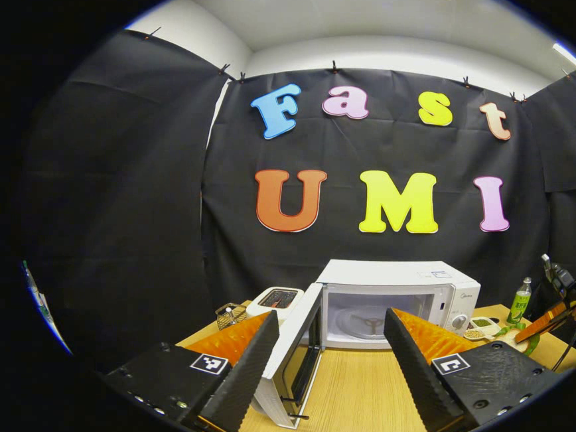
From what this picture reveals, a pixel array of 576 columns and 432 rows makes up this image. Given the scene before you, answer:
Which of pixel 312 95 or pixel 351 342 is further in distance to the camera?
pixel 312 95

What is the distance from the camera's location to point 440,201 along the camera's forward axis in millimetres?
706

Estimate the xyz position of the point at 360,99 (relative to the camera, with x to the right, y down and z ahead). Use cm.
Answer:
(30.6, -64.0, 83.4)

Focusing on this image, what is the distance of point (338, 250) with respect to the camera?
0.814m

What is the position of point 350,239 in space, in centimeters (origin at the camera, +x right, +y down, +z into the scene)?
(24.4, 10.5, 80.8)

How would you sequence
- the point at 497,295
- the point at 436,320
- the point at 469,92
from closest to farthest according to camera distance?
the point at 436,320, the point at 497,295, the point at 469,92

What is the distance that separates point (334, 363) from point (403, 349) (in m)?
0.449

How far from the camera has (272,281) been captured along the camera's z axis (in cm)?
87.0

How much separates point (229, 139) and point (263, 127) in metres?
0.174

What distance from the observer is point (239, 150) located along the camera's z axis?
943 millimetres

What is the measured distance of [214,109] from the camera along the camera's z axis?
91.7cm

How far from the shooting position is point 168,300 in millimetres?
739

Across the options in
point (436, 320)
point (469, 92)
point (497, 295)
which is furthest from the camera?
point (469, 92)

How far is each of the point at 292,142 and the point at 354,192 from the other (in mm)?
378

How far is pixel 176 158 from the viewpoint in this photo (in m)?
0.797

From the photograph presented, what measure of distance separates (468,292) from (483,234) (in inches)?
20.40

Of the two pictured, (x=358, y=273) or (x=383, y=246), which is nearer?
(x=358, y=273)

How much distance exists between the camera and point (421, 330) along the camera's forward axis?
91 mm

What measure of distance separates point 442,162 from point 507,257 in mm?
604

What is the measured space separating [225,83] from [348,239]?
113.8 cm

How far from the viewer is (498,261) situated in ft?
1.865

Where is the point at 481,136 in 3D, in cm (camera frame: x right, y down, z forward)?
(87.0, -45.5, 61.7)
